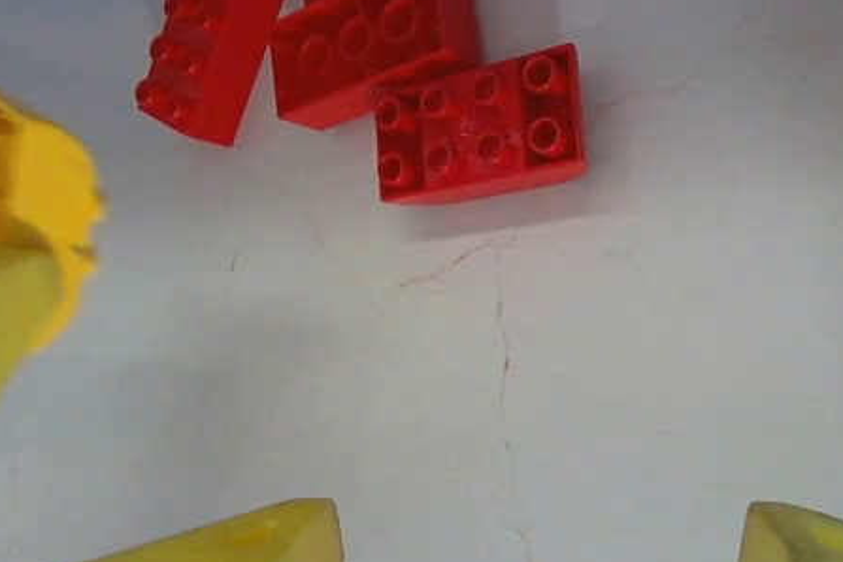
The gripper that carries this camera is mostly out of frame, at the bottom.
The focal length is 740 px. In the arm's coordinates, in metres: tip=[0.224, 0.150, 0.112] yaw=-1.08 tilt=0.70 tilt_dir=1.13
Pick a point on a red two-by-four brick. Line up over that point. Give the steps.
Red two-by-four brick: at (395, 31)
Going straight down, the gripper lands at: (723, 436)
Offset right in the picture ≈ -0.086 m
Offset up in the picture ≈ 0.111 m
Picture right, in the arm's axes = (cos(yaw), sin(yaw)) = (cos(-1.08), sin(-1.08)) = (0.471, -0.882)
Picture up, in the arm's axes = (-sin(yaw), cos(yaw)) = (0.882, 0.471)
Move = offset right × picture right + offset up × picture up = -0.086 × (0.471, -0.882) + 0.111 × (0.882, 0.471) = (0.057, 0.128) m
Target = tip + move = (0.224, 0.150) + (0.057, 0.128) = (0.281, 0.278) m
Distance to move = √(0.057² + 0.128²) = 0.140 m
Already lined up (within 0.02 m)? 0.140 ≥ 0.02, so no
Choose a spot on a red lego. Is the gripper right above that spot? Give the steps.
Red lego: at (223, 6)
Going straight down, the gripper lands at: (723, 436)
Offset right in the picture ≈ -0.159 m
Offset up in the picture ≈ 0.133 m
Picture right, in the arm's axes = (cos(yaw), sin(yaw)) = (cos(-1.08), sin(-1.08)) = (0.471, -0.882)
Picture up, in the arm's axes = (-sin(yaw), cos(yaw)) = (0.882, 0.471)
Move = offset right × picture right + offset up × picture up = -0.159 × (0.471, -0.882) + 0.133 × (0.882, 0.471) = (0.042, 0.203) m
Target = tip + move = (0.224, 0.150) + (0.042, 0.203) = (0.266, 0.353) m
Distance to move = √(0.042² + 0.203²) = 0.207 m
Lined up (within 0.02 m)? 0.207 ≥ 0.02, so no
